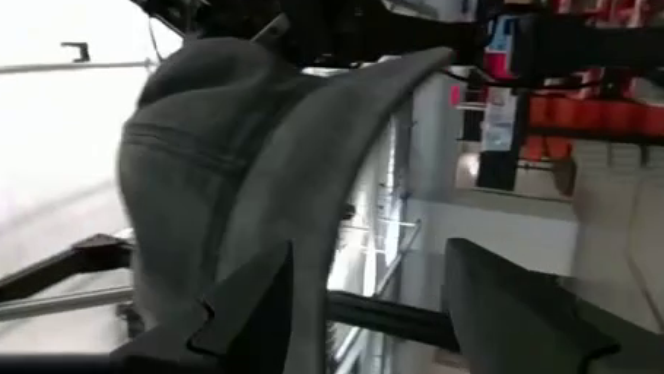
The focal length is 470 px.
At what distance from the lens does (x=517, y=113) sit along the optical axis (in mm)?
2503

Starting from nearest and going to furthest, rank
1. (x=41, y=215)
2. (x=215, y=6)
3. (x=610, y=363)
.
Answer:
(x=610, y=363) → (x=215, y=6) → (x=41, y=215)

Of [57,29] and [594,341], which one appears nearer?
[594,341]

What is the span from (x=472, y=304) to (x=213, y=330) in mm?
50

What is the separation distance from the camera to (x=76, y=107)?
2201mm

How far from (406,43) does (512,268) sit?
41.5 centimetres

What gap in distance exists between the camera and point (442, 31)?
50.5cm

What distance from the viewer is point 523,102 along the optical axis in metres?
2.460

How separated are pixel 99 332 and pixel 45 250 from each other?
612 millimetres

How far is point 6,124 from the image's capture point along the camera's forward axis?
1.898 meters

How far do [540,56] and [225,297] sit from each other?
1.793ft

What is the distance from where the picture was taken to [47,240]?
217.7 centimetres

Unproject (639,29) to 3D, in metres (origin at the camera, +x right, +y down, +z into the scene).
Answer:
(0.324, -0.165, 0.495)

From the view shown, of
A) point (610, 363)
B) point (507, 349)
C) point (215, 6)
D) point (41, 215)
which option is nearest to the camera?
point (610, 363)

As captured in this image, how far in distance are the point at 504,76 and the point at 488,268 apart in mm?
516

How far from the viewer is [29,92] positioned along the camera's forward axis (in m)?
1.967

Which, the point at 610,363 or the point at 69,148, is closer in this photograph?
the point at 610,363

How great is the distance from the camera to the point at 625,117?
2285 millimetres

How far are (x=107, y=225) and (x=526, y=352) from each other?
9.015ft

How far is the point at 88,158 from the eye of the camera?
7.636ft

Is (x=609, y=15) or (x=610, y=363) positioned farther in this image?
(x=609, y=15)

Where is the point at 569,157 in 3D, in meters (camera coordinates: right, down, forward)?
(1.279, -0.162, 2.550)

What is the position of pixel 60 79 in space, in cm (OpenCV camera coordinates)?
(-124.3, -49.1, 210.0)
